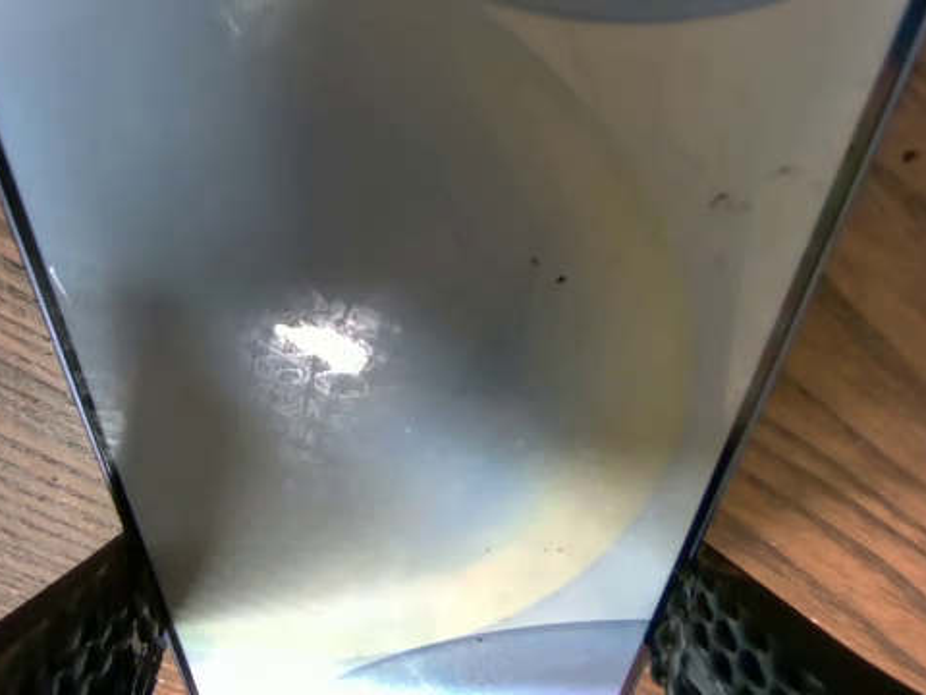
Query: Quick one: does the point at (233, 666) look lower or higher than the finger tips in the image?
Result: lower
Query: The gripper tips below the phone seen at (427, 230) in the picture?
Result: yes
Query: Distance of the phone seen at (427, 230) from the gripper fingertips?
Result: 5.7 cm
